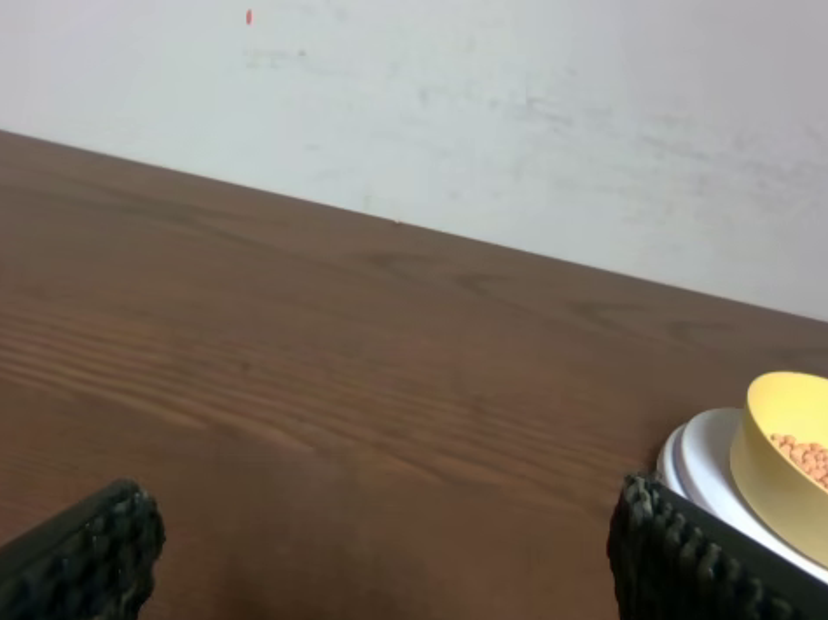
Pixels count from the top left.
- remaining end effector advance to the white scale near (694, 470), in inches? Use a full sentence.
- To be level with the white scale near (694, 470), the gripper must still advance 7.0 inches.
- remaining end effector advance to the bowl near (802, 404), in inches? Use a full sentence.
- To be level with the bowl near (802, 404), the gripper must still advance 8.3 inches.
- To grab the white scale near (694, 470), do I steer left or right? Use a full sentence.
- Relative to the gripper, the white scale near (694, 470) is on the right.
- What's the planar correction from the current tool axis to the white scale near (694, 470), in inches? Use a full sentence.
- To center the white scale near (694, 470) on the tool axis, the gripper moves 6.8 inches right and 5.8 inches down.
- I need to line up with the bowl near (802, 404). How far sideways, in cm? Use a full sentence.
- To line the gripper up with the bowl near (802, 404), it needs to move 24.8 centimeters right.
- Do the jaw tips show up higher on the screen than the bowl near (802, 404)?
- No.
